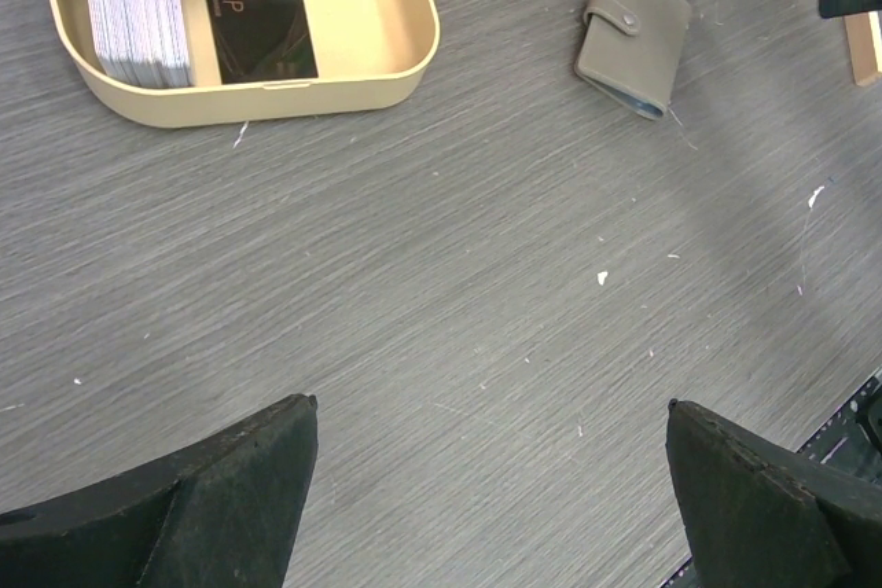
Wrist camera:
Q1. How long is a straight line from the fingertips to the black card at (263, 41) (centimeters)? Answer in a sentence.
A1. Measured from the fingertips, the black card at (263, 41) is 28.4 cm away.

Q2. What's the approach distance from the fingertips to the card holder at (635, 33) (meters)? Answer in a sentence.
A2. The along-axis distance from the fingertips to the card holder at (635, 33) works out to 0.362 m.

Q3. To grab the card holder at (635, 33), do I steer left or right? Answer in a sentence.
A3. Aligning the TCP with the card holder at (635, 33) requires a shift to the right.

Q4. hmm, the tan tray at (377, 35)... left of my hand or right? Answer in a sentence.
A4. In this image, the tan tray at (377, 35) sits on the gripper's left.

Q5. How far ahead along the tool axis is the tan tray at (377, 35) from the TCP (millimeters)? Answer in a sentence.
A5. The forward distance from the fingertips along the tool axis to the tan tray at (377, 35) is 290 mm.

